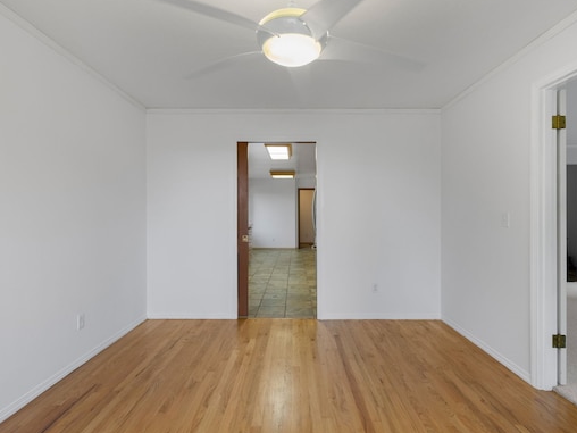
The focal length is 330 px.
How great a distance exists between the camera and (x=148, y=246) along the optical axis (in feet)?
12.7

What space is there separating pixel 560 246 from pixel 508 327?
0.79 meters

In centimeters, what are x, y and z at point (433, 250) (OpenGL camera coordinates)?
(171, -39, -390)

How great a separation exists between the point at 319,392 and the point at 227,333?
1.39 metres

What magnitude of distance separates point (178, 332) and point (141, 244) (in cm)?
105

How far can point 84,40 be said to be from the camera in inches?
88.9

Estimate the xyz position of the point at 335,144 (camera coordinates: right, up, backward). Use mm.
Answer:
(558, 849, -3842)

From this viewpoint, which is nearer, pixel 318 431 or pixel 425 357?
pixel 318 431

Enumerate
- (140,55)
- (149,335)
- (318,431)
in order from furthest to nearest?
(149,335) → (140,55) → (318,431)

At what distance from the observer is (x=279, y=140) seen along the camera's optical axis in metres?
3.84

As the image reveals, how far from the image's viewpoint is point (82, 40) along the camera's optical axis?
2.26m

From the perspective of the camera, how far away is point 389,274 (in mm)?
3893

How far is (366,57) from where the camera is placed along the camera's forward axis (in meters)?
2.47

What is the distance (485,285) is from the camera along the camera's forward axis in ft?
9.79

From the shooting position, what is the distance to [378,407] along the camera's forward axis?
2.17m

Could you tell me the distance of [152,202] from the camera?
3.85 metres

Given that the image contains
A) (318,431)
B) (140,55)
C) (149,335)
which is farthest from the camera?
(149,335)

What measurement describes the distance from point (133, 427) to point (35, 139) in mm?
1931

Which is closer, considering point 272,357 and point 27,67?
point 27,67

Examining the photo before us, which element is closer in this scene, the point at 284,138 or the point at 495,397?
the point at 495,397

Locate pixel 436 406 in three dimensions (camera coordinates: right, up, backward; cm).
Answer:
(95, -121, -217)

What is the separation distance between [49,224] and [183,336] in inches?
65.0

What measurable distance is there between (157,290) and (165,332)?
0.59 metres
